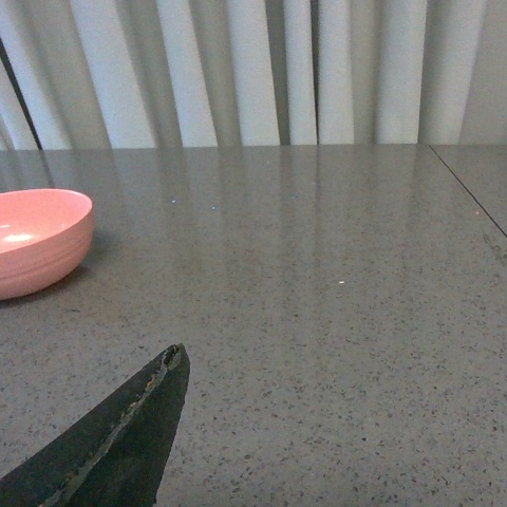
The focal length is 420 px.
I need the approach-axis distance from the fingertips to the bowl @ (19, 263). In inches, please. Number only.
6.9
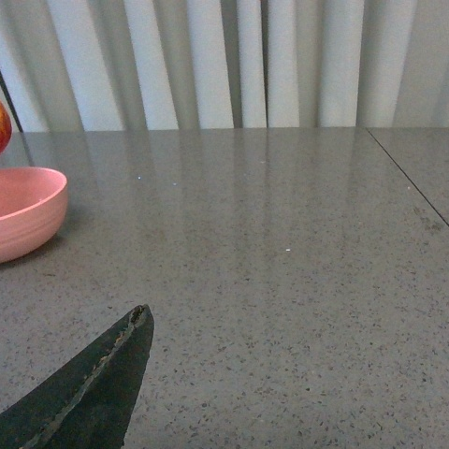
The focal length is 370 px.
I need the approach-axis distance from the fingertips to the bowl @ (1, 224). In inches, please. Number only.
6.9
